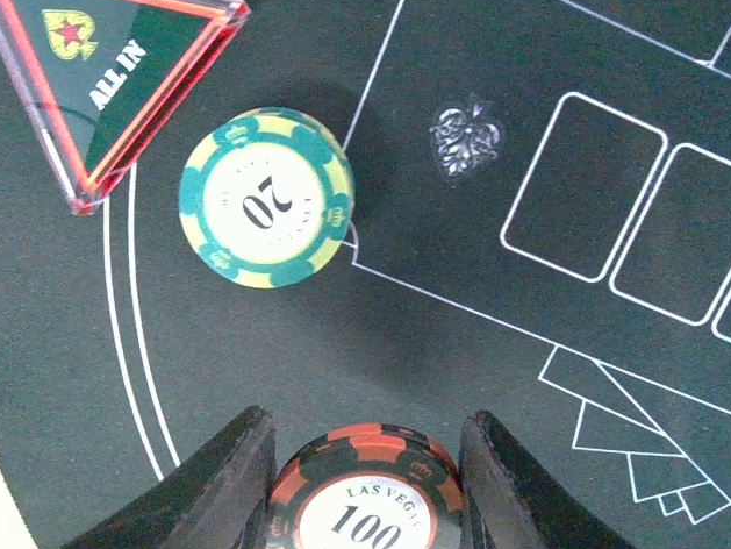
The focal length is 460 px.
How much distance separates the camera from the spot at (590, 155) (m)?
Maybe 0.125 m.
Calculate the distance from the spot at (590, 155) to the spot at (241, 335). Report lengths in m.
0.111 m or so.
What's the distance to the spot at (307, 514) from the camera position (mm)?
The depth is 88 mm.
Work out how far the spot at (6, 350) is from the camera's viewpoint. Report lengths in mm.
It's 132 mm away.
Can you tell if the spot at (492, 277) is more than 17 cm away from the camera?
No.
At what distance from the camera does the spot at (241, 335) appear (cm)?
Maybe 13.2 cm.
